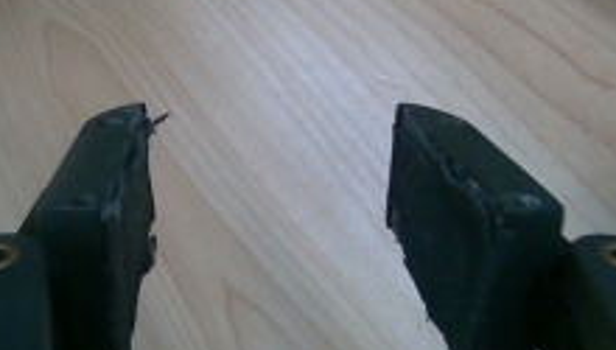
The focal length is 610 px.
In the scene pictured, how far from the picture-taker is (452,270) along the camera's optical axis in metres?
0.088

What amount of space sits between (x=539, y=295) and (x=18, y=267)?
0.203 ft

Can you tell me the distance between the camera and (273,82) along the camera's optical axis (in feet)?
0.670

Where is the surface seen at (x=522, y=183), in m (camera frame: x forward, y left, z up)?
(0.081, -0.027, -0.001)

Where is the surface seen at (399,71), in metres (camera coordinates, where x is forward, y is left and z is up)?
(0.203, -0.029, 0.034)

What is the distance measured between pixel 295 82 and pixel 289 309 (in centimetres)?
7.4

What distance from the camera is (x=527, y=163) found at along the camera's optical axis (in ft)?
0.617

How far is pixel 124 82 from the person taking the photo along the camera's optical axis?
0.209m

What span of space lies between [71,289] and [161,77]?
0.147 meters

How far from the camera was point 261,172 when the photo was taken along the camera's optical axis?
0.192m

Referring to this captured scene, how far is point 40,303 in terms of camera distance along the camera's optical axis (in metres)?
0.060

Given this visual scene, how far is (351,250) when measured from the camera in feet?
0.595

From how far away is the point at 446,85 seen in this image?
0.200 m

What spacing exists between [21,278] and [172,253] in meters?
0.122

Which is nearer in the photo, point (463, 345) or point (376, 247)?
point (463, 345)

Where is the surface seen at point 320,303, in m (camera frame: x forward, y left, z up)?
(0.176, -0.003, -0.036)

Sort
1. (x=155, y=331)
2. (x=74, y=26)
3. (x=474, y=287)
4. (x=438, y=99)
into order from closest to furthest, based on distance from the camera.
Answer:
(x=474, y=287) → (x=155, y=331) → (x=438, y=99) → (x=74, y=26)

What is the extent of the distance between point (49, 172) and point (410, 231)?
142mm

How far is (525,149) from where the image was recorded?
0.622ft

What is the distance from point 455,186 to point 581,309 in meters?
0.021

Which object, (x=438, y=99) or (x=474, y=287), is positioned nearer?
(x=474, y=287)

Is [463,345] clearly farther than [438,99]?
No

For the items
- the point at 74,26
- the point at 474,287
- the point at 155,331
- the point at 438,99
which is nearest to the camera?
the point at 474,287
